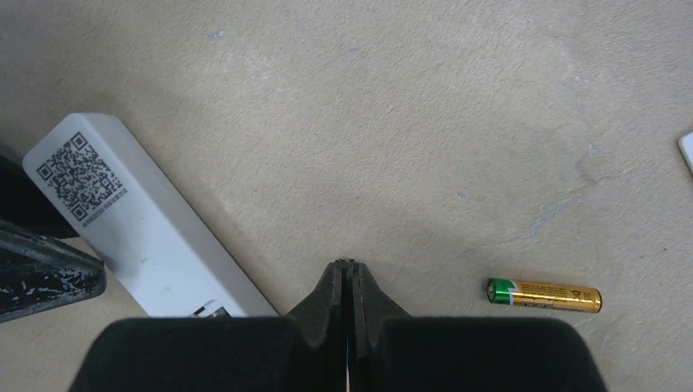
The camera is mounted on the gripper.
Input: Give the distance from the end effector fingertips to the gold-orange battery @ column 520, row 293.
Output: ~7.0 centimeters
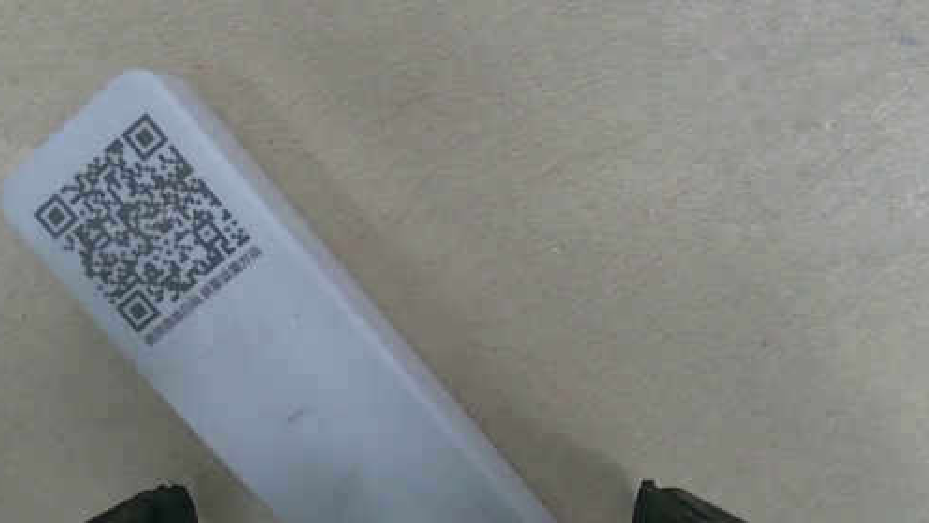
Input: Give the distance from the end effector fingertips to the white remote control @ column 146, row 208.
Output: ~6.6 centimeters
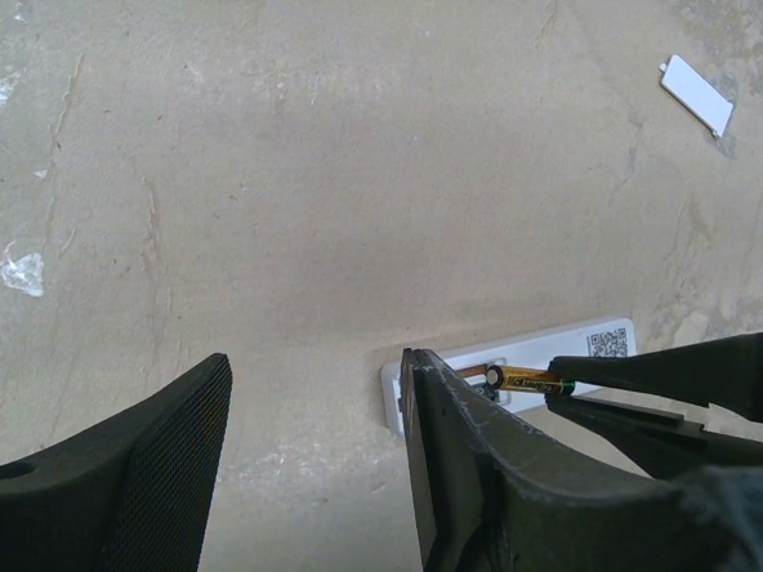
Input: Give the distance from the end effector fingertips to the gold-orange battery @ column 513, row 379.
Output: ~12.5 centimeters
